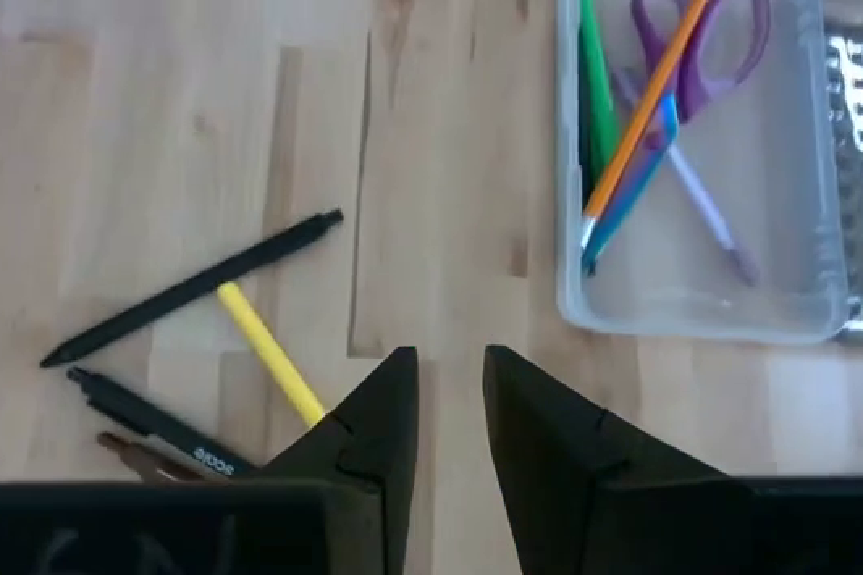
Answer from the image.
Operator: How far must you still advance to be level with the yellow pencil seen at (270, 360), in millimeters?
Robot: 110 mm
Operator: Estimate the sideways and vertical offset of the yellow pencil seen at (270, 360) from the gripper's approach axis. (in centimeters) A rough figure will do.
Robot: left: 7 cm, down: 6 cm
